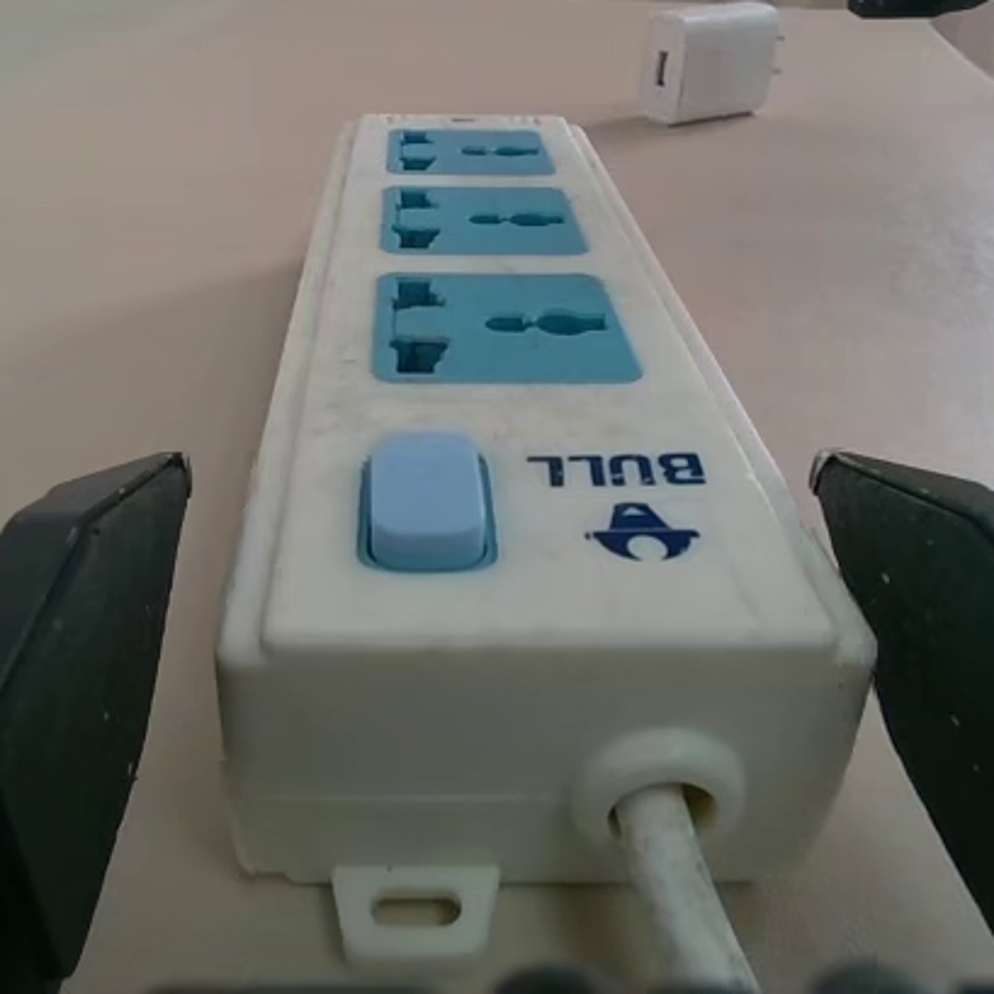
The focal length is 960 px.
teleop here, will the small white boxy charger fit between the pads at 2.1 cm open? Yes or no?
Answer:
no
Do you know how wide the long white power strip is? I need it in cm. Just the number.
Answer:
5.7
Tell me how far into the scene the long white power strip sits, measured from the camera. I need it in cm. Just the number.
Answer:
9.2
